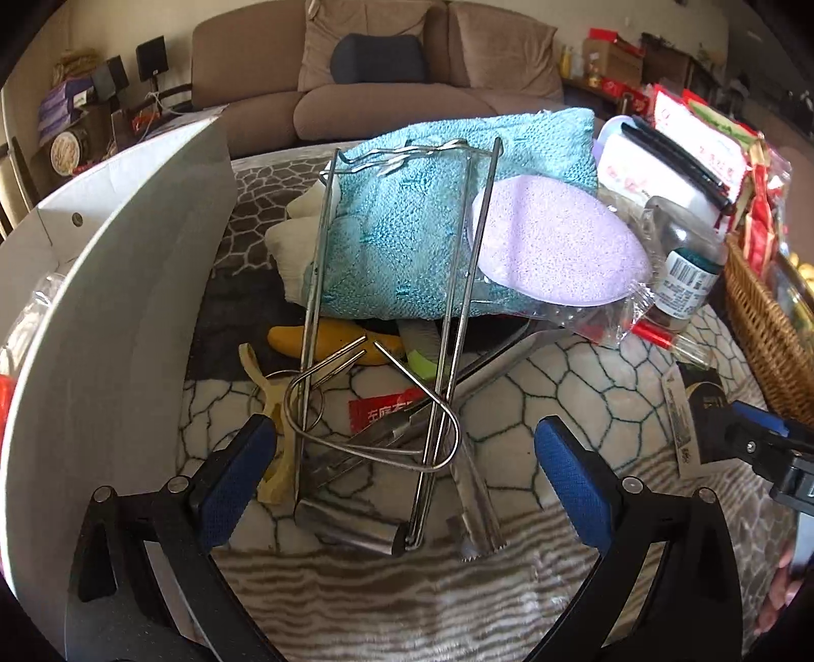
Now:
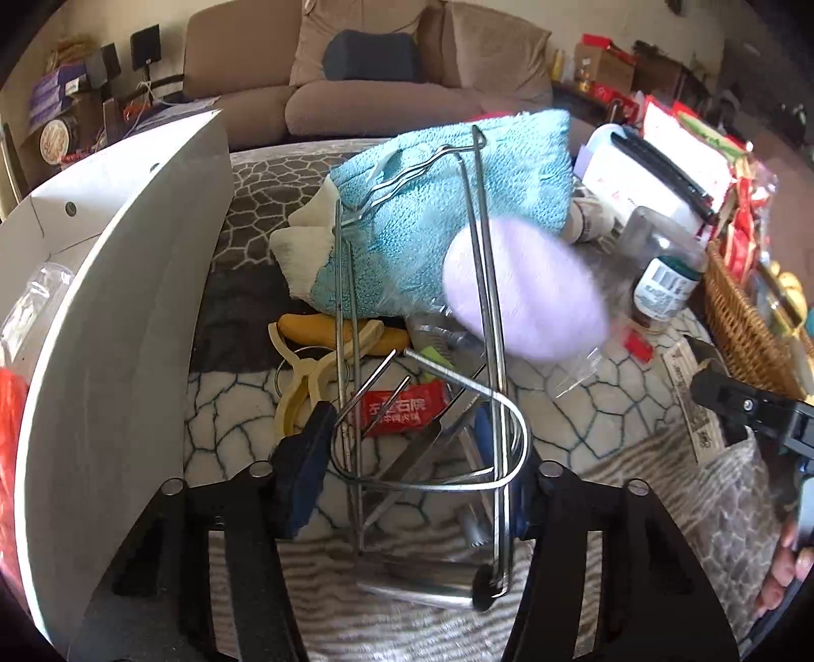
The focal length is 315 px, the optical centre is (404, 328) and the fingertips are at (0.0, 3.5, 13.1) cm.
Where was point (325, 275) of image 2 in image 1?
[311, 272]
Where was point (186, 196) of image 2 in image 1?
[181, 204]
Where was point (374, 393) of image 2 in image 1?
[367, 402]
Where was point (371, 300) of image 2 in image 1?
[362, 301]
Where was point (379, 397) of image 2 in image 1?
[376, 404]
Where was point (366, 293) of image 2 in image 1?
[356, 293]
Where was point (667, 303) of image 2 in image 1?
[687, 299]
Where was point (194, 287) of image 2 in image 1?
[191, 294]
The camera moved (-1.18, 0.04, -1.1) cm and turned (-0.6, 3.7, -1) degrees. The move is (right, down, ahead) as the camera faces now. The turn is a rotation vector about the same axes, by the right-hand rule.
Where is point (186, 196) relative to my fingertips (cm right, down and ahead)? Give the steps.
Match in image 1: (181, 204)
Lens distortion: too large to triangulate
Depth ≈ 15.4 cm
Right of the camera ≈ -14.1 cm
Down from the camera ≈ -8.5 cm
From the fingertips = (right, down, depth) − fingertips = (-14.1, -8.5, 15.4) − (0.0, 3.5, 13.1) = (-14.1, -12.0, 2.3) cm
Would closing now pinch that exact spot? no
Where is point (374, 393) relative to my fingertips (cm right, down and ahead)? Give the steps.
Match in image 1: (367, 402)
Lens distortion: small
Corrected for the turn = (367, 402) rotated by (0.6, -3.7, 1) degrees = (345, 398)
Parallax in x = 345 − 374 = -29 px
Pixels from centre = 345 − 404 = -59 px
Depth = (focal length × move right − pixels from centre × move ahead) / parallax = (315 × (-1.18) − (-59) × (-1.1)) / (-29) = (-371.7 − 64.9) / (-29) = -436.6 / (-29) = 15.1 cm
Right of the camera = (x − centre x) × depth / focal length = (374 − 404) × 15.1 / 315 = -1.4 cm
Down from the camera = (y − centre y) × depth / focal length = (393 − 328) × 15.1 / 315 = 3.1 cm
From the fingertips = (right, down, depth) − fingertips = (-1.4, 3.1, 15.1) − (0.0, 3.5, 13.1) = (-1.4, -0.4, 2.0) cm
Would closing now pinch that exact spot? no
